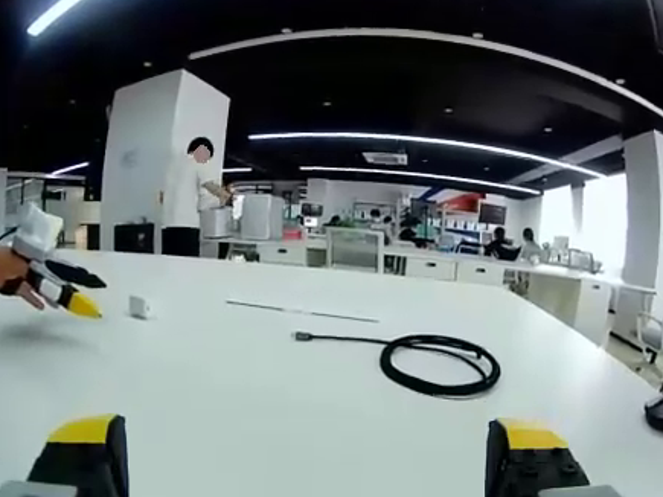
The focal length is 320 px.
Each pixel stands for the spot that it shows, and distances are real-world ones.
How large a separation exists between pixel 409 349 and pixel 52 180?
7575mm

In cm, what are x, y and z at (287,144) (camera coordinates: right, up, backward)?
(-78.5, 195.5, -576.8)

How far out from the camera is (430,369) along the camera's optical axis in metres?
0.36

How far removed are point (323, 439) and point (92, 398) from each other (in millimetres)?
213

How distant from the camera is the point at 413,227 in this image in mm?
5664

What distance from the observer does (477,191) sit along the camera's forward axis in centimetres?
572.6

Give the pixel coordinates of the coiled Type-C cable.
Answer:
(439, 363)

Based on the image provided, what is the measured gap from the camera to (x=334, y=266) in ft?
8.20

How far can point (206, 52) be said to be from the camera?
2653mm

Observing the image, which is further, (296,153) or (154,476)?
(296,153)

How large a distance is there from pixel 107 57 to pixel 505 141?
5515mm

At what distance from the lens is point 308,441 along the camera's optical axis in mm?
212

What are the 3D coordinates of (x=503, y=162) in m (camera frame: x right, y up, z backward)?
(3.360, 1.752, -5.538)

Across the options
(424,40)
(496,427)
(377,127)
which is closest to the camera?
(496,427)

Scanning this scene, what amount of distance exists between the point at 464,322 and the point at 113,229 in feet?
11.33

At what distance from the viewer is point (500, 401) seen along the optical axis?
0.911 ft

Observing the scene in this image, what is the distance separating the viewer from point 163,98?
275.1 centimetres

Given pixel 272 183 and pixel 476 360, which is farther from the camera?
pixel 272 183
